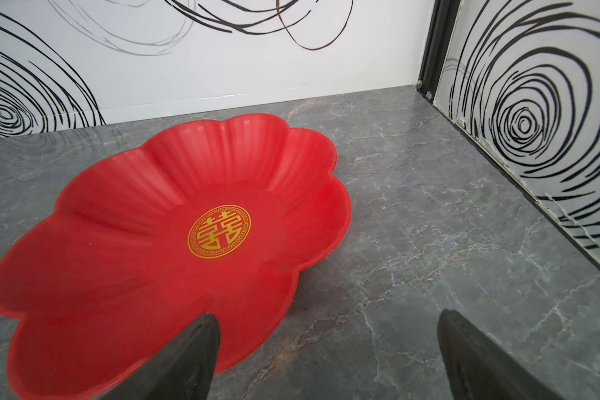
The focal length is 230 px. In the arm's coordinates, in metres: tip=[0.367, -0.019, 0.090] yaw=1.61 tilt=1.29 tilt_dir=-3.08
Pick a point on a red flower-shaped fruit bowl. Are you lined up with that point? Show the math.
Red flower-shaped fruit bowl: pixel (189, 227)
Going straight down, the gripper lands at: (332, 374)
Offset right in the picture ≈ -0.143 m
Offset up in the picture ≈ 0.117 m
Picture right, in the arm's axes = (cos(yaw), sin(yaw)) = (cos(1.61), sin(1.61)) = (-0.039, 0.999)
Picture up, in the arm's axes = (-sin(yaw), cos(yaw)) = (-0.999, -0.039)
Move = offset right × picture right + offset up × picture up = -0.143 × (-0.039, 0.999) + 0.117 × (-0.999, -0.039) = (-0.111, -0.147) m
Goal = tip + move = (0.367, -0.019) + (-0.111, -0.147) = (0.256, -0.166) m
Length of the move = √((-0.111)² + (-0.147)²) = 0.184 m
Lined up (within 0.02 m)? 0.184 ≥ 0.02, so no
